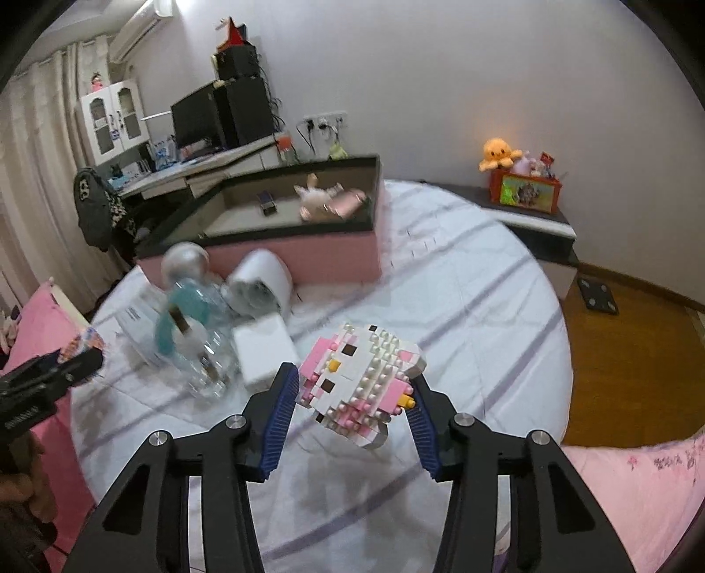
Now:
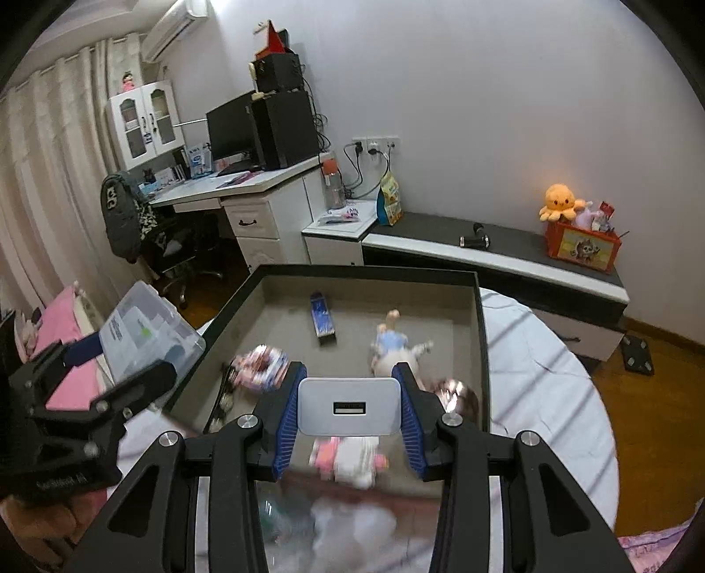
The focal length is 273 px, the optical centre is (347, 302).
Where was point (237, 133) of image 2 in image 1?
[199, 122]
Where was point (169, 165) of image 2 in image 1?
[135, 160]
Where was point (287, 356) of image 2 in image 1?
[239, 226]
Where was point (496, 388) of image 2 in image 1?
[400, 217]
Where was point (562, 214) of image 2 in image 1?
[499, 163]
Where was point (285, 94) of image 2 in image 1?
[243, 81]
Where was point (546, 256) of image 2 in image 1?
[489, 204]
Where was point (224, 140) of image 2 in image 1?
[187, 130]
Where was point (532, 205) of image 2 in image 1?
[475, 160]
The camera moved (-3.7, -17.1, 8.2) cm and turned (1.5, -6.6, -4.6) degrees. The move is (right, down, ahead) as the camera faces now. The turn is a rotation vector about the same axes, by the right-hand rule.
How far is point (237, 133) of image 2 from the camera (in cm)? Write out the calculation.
In image 1: (199, 122)
Lens distortion: too large to triangulate
Estimated depth: about 127.7 cm
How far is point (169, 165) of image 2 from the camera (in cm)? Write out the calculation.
In image 1: (135, 160)
Lens distortion: too large to triangulate
Estimated depth: about 181.1 cm
